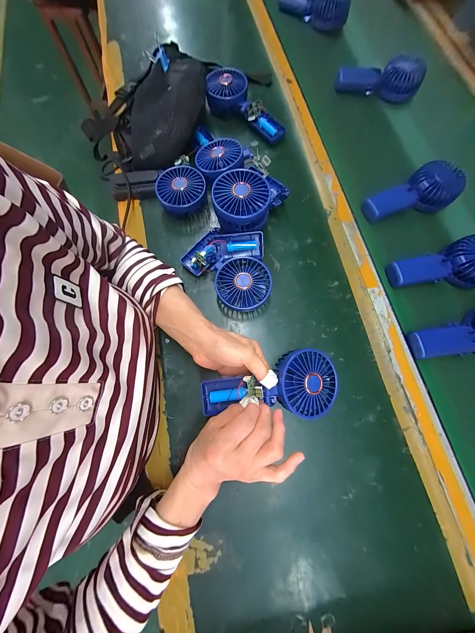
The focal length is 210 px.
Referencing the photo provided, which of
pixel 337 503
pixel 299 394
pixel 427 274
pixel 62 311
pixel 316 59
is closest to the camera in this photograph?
pixel 62 311

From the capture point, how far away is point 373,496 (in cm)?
29.5

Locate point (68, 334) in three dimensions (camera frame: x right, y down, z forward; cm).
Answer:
(-13.2, 1.4, 16.7)

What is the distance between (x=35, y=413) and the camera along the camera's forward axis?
6.07 inches

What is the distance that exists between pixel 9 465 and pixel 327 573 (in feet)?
1.237

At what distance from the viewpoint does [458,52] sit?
55.8cm

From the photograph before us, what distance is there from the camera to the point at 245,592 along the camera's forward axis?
27.1 centimetres

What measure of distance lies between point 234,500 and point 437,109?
3.101ft

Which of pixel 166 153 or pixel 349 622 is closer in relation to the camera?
pixel 349 622

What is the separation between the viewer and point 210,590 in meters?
0.271

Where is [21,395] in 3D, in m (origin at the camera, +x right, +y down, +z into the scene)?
(-0.149, 0.055, 0.147)

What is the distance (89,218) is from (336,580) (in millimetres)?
540

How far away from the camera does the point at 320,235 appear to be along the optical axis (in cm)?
39.6

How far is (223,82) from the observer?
0.445 meters

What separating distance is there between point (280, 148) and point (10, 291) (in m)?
0.517

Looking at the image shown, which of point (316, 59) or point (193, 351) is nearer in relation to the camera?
point (193, 351)

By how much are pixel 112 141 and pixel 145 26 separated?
42.3 centimetres

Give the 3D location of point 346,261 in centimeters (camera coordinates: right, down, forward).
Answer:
(19.3, -9.7, 38.0)

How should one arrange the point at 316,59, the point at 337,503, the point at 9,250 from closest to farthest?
the point at 9,250, the point at 337,503, the point at 316,59

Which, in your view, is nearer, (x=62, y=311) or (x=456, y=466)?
(x=62, y=311)

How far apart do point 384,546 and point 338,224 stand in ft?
1.613

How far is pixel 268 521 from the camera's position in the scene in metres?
0.291

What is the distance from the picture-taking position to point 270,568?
0.275 m
